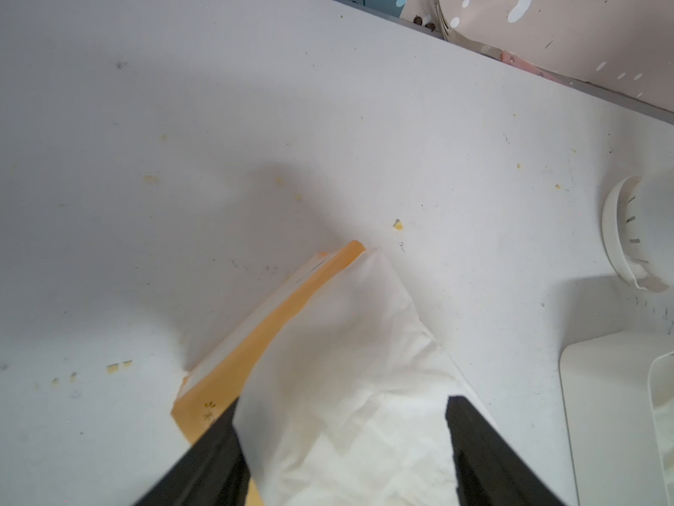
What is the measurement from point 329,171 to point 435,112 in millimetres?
111

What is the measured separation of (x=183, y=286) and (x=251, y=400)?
0.098 m

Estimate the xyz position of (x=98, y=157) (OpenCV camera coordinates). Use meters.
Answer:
(-0.120, -0.046, 0.151)

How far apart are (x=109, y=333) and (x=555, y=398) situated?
12.54 inches

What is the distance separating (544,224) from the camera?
255 mm

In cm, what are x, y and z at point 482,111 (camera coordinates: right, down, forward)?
(13.2, -11.9, 24.7)

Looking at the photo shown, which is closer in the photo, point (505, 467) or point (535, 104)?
point (505, 467)

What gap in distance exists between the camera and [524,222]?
247 millimetres

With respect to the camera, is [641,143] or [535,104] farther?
[641,143]

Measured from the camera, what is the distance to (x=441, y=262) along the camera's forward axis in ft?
0.694

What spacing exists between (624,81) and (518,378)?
16.43 inches

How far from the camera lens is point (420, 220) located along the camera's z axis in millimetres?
210

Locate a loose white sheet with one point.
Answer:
[348,372]

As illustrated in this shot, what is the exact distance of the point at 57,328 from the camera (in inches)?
5.41

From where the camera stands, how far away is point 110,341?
0.143 m

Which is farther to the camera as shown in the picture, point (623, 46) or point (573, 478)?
point (623, 46)

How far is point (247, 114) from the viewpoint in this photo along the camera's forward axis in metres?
0.178

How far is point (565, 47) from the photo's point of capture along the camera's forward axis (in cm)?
30.1
